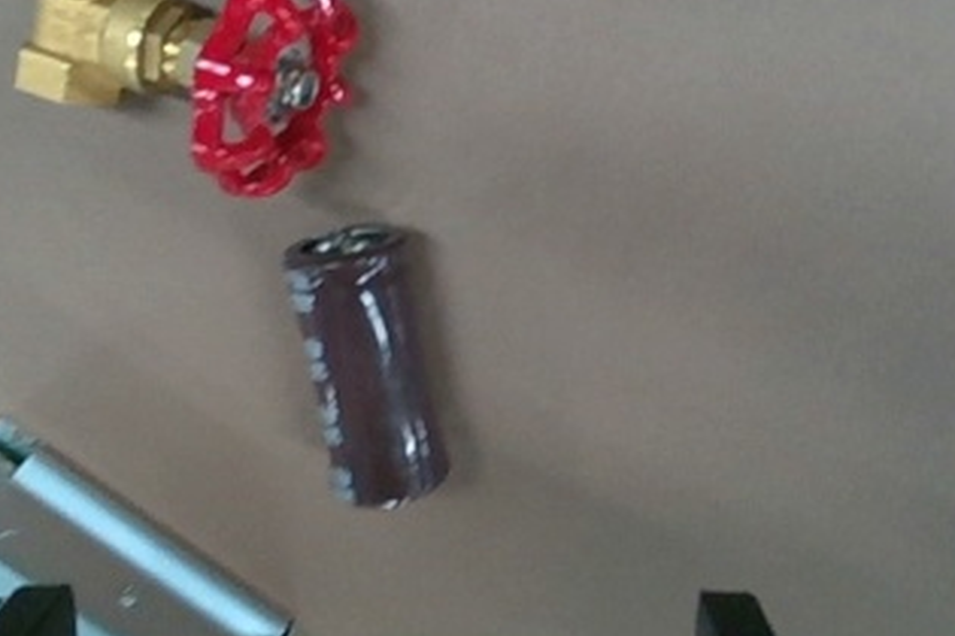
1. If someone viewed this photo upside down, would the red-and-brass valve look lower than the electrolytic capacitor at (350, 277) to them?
yes
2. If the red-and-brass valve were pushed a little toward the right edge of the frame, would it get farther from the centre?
no
